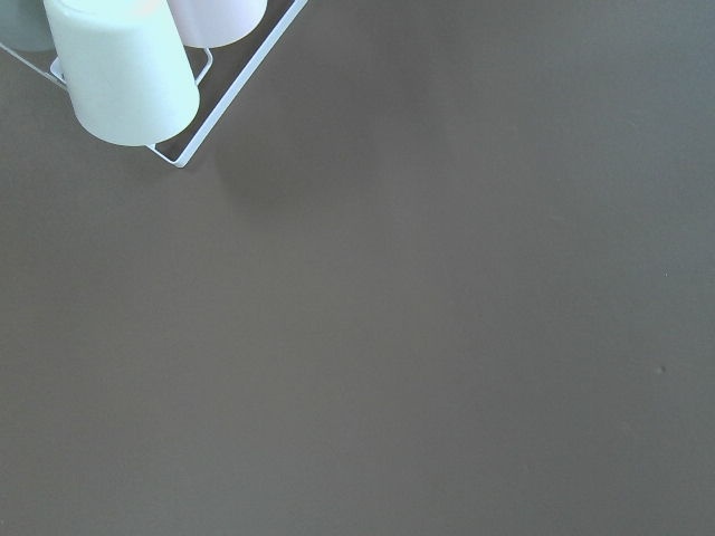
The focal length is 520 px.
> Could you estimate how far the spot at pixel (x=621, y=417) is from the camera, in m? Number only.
0.388
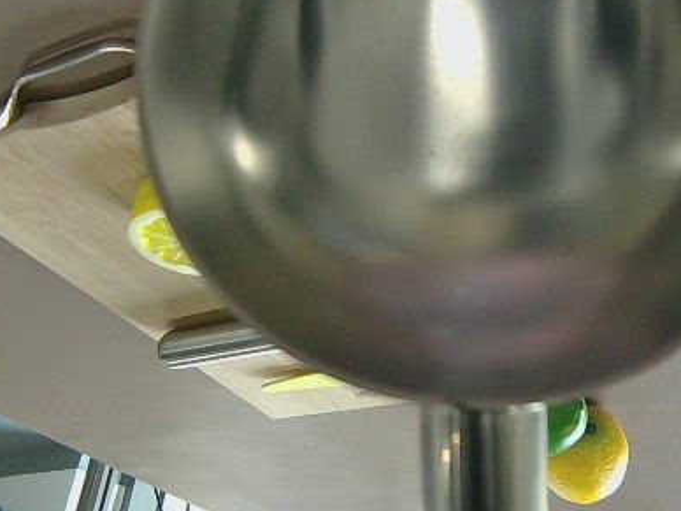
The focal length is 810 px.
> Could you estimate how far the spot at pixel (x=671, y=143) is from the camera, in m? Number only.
0.110
